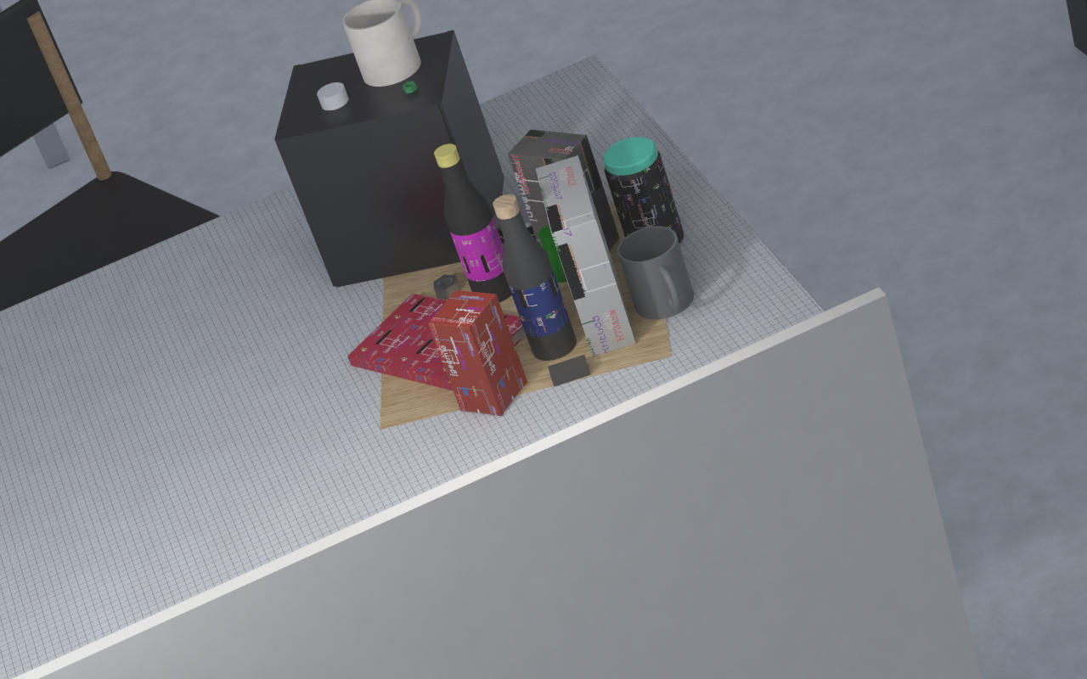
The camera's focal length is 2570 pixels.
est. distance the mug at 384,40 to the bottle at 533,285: 0.45 m
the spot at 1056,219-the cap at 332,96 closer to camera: The cap at 332,96
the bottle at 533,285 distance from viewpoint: 3.24 m
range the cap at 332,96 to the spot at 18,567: 0.75 m
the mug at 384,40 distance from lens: 3.45 m
